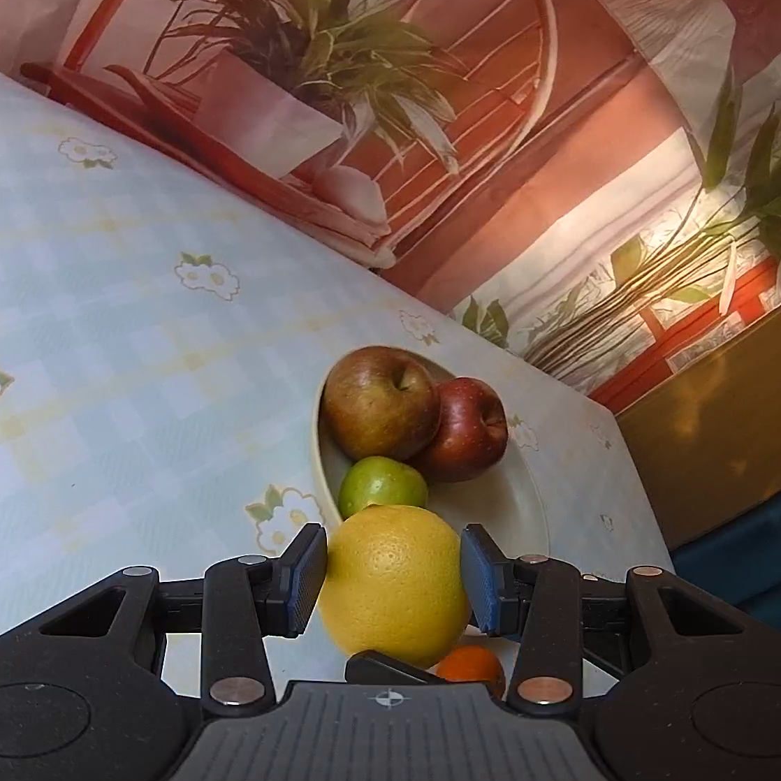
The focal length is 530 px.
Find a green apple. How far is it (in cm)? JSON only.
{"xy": [375, 481], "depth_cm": 24.9}
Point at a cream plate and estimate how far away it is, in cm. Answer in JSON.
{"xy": [499, 500], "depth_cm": 37.3}
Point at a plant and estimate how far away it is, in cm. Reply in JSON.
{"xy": [340, 49], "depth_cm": 37.7}
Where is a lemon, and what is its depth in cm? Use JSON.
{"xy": [391, 594], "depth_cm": 14.6}
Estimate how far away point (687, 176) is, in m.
0.49
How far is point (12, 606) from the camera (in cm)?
14.5
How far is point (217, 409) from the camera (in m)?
0.26
